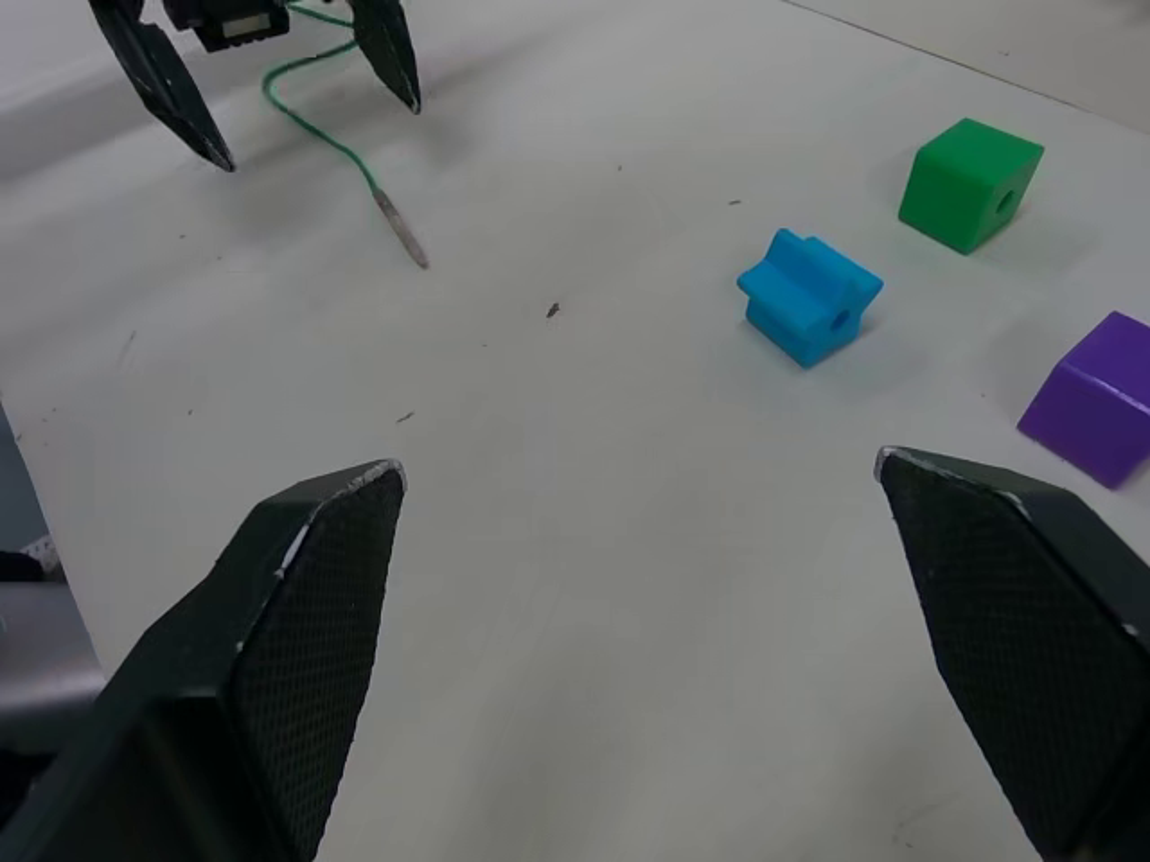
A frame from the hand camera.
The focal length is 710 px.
Question: Would choosing the purple block at (x=1088, y=413) be an error if the request was for whichever of the purple block at (x=1088, y=413) and the blue block at (x=813, y=295) is further left in the image?
Answer: Yes.

Question: If each half of the frame held a separate inventory, which half's inventory, left or right, would contain the green block at (x=973, y=175)?
Answer: Right.

Question: With x counting up from the image's left edge, would assigning the blue block at (x=813, y=295)'s x to the purple block at (x=1088, y=413) by mistake give an x that is too small or too large?
Answer: Too small.

Question: Where, right or left, would the green block at (x=973, y=175) be in a top-bottom flipped copy of the picture?
Answer: Right.

Question: After turning the picture upside down, would the green block at (x=973, y=175) end up nearer the bottom edge than the purple block at (x=1088, y=413)?
Answer: Yes.

